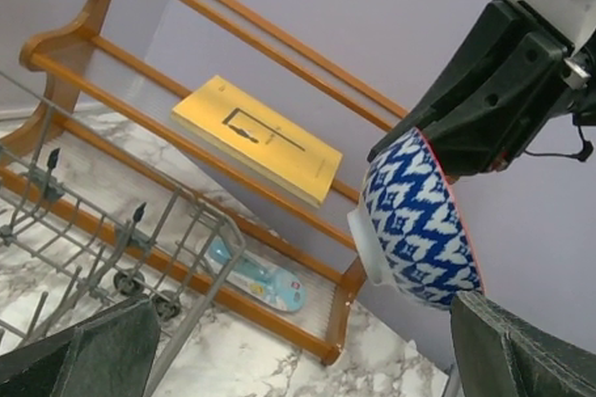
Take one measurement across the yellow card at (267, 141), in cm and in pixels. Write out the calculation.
Physical span ~ 21.8 cm
Edges: (190, 95), (333, 182)
Span in the image = sqrt((333 - 190)**2 + (182 - 95)**2) = 167 px
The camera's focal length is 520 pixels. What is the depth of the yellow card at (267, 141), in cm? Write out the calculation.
Distance = focal length * physical span / span in the image = 520 * 21.8 / 167 = 67.9 cm
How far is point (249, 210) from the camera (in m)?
0.859
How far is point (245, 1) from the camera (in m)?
0.806
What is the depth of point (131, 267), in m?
0.582
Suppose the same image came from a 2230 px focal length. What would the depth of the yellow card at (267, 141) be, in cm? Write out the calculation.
Distance = focal length * physical span / span in the image = 2230 * 21.8 / 167 = 291.1 cm
